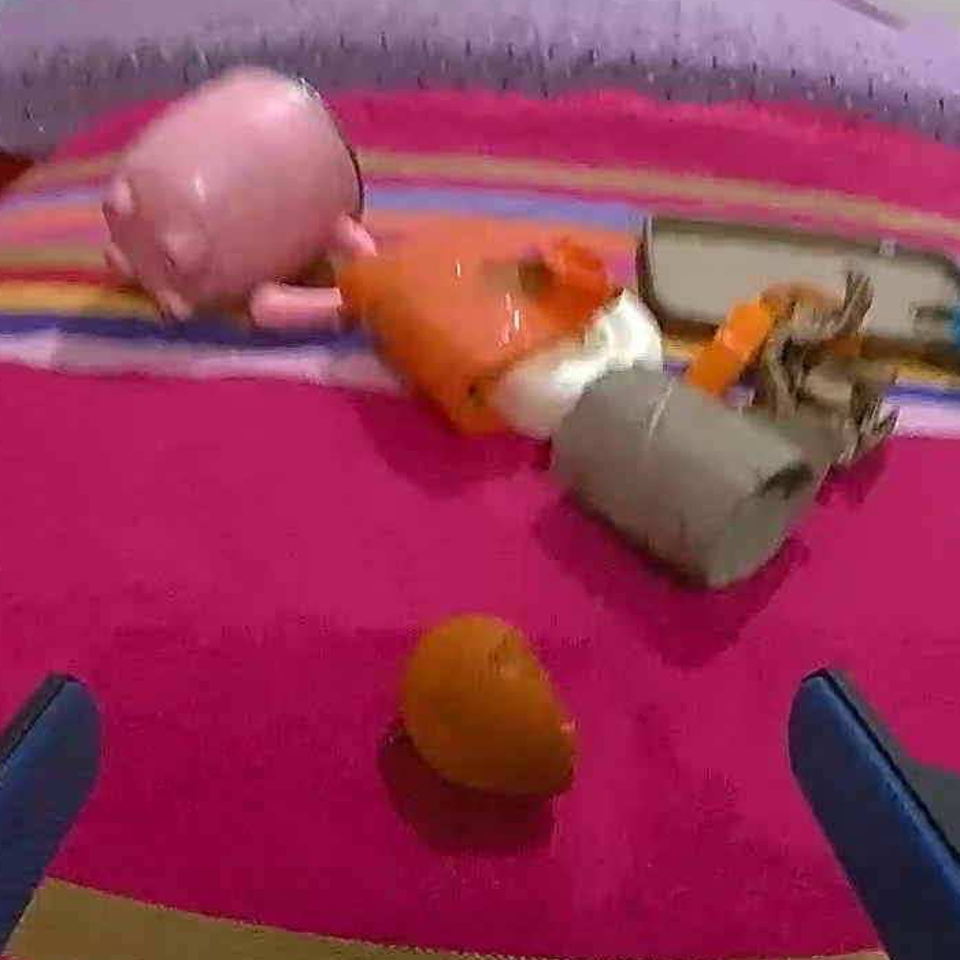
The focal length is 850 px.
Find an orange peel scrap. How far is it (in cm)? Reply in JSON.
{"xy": [484, 722], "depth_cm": 14.3}
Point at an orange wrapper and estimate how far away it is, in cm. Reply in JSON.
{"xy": [473, 321], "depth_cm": 23.6}
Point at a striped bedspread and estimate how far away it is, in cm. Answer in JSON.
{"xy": [301, 959], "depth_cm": 12.3}
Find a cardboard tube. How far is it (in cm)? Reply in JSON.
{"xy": [695, 481], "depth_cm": 18.4}
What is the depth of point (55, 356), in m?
0.263
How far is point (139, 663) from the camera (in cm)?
17.1
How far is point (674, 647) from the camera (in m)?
0.180
